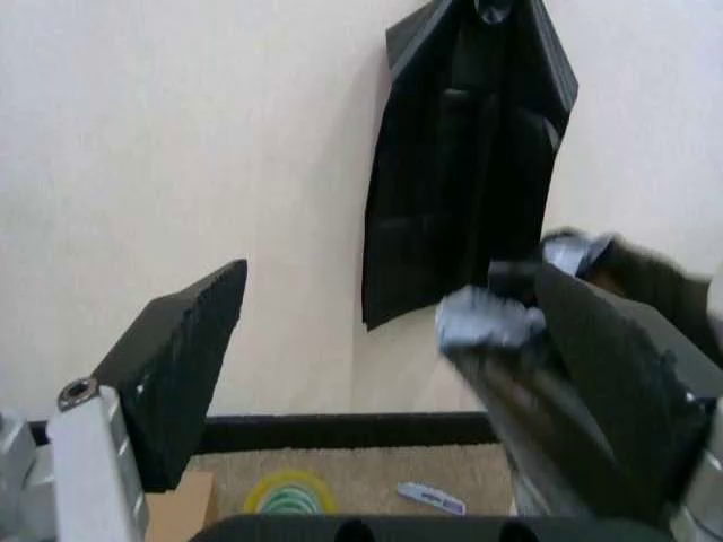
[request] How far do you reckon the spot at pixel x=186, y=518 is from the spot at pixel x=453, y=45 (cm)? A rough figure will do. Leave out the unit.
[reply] 53
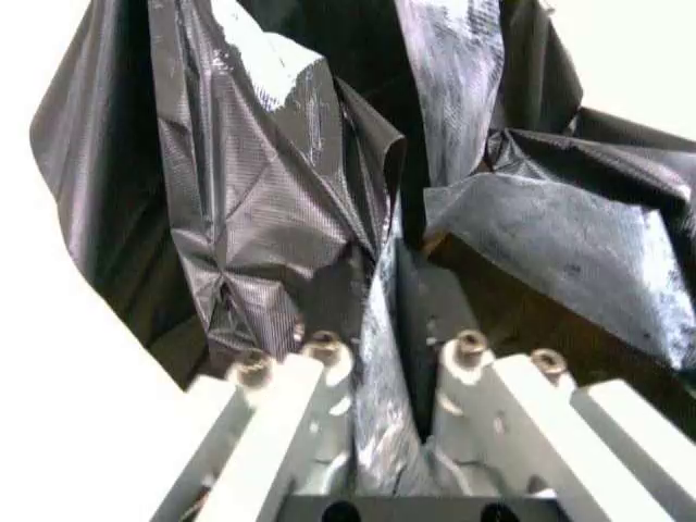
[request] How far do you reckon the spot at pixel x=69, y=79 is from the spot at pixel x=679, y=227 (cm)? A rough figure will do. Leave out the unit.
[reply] 27
